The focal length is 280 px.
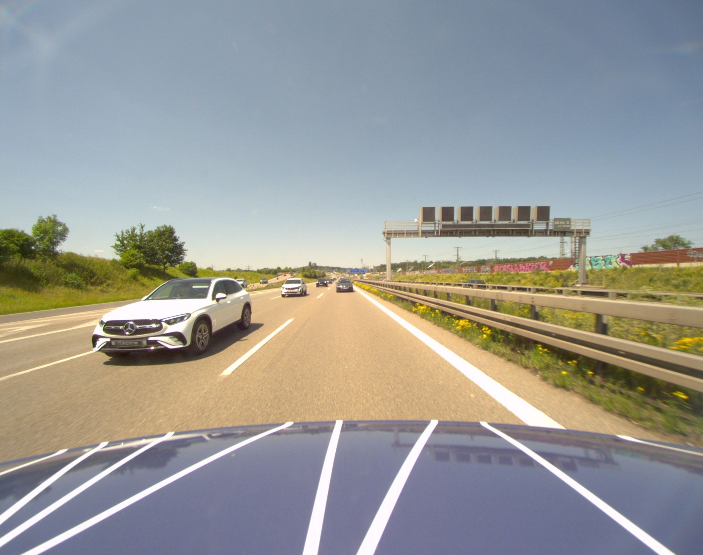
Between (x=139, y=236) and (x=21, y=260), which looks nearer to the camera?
(x=21, y=260)

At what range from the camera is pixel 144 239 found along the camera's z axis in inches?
1697

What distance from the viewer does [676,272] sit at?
30749 millimetres

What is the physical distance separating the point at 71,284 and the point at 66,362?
28920 mm

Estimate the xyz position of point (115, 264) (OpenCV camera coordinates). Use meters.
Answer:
(-30.43, -1.67, 34.75)

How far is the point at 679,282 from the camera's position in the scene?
28527 mm

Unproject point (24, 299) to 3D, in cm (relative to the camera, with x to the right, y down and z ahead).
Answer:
(-2478, 167, 2010)

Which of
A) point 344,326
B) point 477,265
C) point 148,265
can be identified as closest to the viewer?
point 344,326

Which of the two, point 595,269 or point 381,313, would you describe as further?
point 595,269

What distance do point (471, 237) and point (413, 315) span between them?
2110 cm

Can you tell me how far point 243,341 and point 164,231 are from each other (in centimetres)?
4734

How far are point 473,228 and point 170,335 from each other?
28634 mm

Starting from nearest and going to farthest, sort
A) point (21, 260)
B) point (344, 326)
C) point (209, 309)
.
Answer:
point (209, 309)
point (344, 326)
point (21, 260)

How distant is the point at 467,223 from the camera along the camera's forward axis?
93.7 ft

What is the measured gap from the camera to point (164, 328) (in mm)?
5143

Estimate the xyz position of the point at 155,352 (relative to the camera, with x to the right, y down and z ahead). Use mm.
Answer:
(-3647, 1383, 5031)

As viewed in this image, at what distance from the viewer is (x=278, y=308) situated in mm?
15736

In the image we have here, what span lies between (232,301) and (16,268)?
2958 centimetres

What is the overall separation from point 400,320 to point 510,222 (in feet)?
79.4

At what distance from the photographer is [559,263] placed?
4992 cm

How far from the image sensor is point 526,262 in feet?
193

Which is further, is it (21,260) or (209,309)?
(21,260)

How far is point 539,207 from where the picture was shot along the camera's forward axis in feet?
94.4
